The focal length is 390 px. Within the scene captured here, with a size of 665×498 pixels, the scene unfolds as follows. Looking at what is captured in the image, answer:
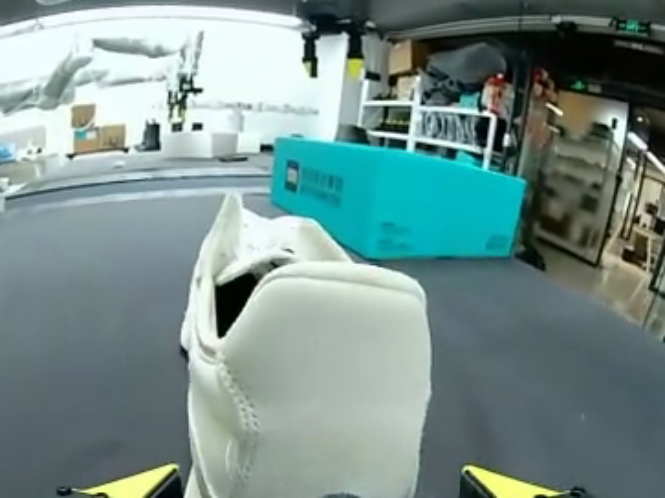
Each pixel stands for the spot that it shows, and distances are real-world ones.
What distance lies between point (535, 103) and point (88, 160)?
335.3cm

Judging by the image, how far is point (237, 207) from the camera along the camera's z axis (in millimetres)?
159

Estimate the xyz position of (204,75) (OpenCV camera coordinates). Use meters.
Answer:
(-1.432, -2.082, 4.004)

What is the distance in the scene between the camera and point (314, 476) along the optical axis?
0.229 ft

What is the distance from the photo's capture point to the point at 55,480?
0.399 feet

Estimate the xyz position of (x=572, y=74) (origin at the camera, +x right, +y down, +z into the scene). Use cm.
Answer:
(304.9, -247.6, 396.0)

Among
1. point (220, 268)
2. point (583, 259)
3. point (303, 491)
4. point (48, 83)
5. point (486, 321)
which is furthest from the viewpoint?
point (583, 259)

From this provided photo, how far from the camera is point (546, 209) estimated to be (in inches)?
197.66

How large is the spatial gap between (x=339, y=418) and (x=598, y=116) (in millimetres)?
5796

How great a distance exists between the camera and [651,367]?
308 mm

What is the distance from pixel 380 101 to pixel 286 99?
1.166 meters

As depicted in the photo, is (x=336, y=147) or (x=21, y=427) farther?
(x=336, y=147)

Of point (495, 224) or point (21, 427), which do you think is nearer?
point (21, 427)

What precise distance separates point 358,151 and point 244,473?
461 millimetres

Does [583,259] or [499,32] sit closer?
[499,32]

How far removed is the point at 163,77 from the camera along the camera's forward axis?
210.8 cm

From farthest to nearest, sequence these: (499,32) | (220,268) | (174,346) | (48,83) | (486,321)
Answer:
(499,32)
(48,83)
(486,321)
(174,346)
(220,268)

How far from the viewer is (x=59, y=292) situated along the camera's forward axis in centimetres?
30.9

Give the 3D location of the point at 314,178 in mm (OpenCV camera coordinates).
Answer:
(-28, -113, 605)

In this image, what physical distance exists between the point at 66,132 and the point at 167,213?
405.9cm

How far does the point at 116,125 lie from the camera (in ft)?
12.221

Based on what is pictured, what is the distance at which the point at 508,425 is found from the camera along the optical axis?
0.205 metres

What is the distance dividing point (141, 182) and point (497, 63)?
302.1 cm
